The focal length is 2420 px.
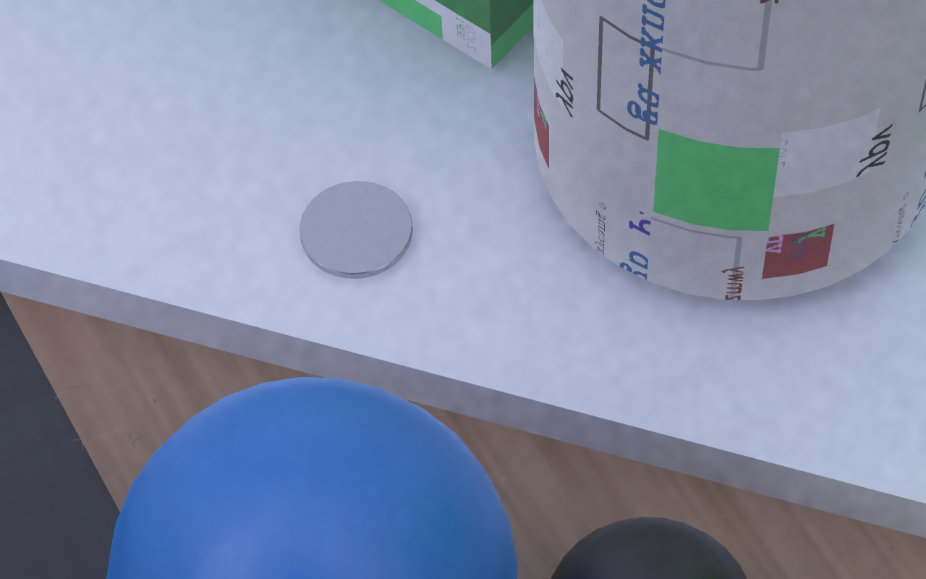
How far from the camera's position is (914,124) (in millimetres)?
447

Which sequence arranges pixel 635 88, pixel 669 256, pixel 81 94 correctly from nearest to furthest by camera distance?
pixel 635 88, pixel 669 256, pixel 81 94

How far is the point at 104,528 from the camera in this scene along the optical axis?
0.476 m

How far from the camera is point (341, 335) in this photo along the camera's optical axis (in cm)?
48.2

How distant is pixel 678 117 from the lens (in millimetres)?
432

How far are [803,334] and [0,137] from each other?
173mm

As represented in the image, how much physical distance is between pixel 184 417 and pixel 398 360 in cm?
4.6

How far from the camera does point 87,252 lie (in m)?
0.495

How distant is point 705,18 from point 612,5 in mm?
19

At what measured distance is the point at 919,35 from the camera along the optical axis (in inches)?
16.57

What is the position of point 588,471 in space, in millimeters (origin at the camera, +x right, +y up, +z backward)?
(25, -36, -479)

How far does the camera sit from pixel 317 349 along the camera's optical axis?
19.04 inches

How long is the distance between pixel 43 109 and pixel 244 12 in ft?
0.160

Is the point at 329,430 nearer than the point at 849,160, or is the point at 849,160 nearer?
the point at 329,430

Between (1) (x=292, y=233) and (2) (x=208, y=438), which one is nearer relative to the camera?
(2) (x=208, y=438)

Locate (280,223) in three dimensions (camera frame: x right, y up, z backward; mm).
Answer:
(-38, 14, -497)

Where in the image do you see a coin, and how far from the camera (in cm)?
[356, 229], 49.4 cm

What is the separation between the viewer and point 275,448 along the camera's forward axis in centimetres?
40.2
